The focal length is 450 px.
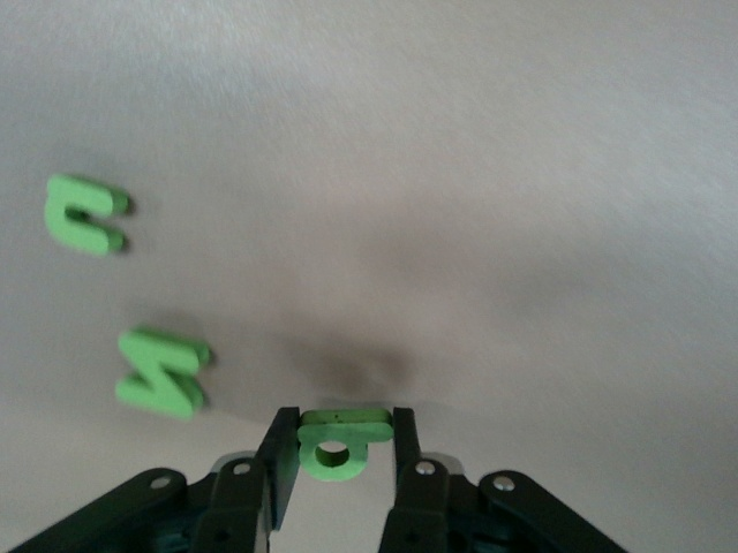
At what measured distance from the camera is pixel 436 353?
0.161 metres

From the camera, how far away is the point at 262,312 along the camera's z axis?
164 millimetres

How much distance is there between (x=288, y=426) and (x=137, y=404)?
7.7 centimetres

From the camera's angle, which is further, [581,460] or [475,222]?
[581,460]

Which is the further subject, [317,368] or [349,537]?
[349,537]

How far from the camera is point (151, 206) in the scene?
0.157m

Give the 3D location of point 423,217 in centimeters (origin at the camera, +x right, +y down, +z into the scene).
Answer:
(1.7, -2.1, 14.8)

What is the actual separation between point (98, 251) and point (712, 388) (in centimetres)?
21.9

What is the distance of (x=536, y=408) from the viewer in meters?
0.164

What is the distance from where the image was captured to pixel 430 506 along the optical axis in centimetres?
9.8

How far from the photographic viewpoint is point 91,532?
0.300ft

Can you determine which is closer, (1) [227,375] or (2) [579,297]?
(2) [579,297]

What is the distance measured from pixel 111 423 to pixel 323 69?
0.540ft

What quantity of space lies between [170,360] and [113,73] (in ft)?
0.328

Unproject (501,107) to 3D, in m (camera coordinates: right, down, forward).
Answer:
(0.039, -0.053, 0.136)

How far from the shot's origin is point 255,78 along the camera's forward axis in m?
0.141

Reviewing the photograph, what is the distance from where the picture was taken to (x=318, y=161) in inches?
5.77

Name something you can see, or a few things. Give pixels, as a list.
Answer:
- green letter [338, 440]
